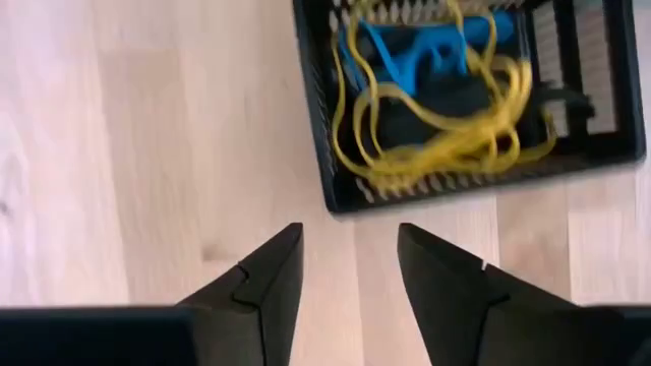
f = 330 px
Q1. Okay, the surface at <455, 262> versus the surface at <575, 262>: which one's closer to the camera?
A1. The surface at <455, 262>

Q2. Q: distance between the surface at <390, 326> and the surface at <575, 262>?
A2. 13.1 centimetres

Q3. At what distance from the camera does the surface at <487, 23> appear?
A3. 19.3 centimetres

Q4. So how far away from us is the surface at <218, 193> in this picture?
A4. 20.1 centimetres

Q5. How far is the surface at <258, 159> from where the picture was taken?
A5. 20.1 centimetres

Q6. What's the camera depth reading for the surface at <390, 326>?
A6. 21.3 centimetres

Q7. Looking at this photo, what's the depth of the surface at <516, 35>?
A7. 20.0 centimetres

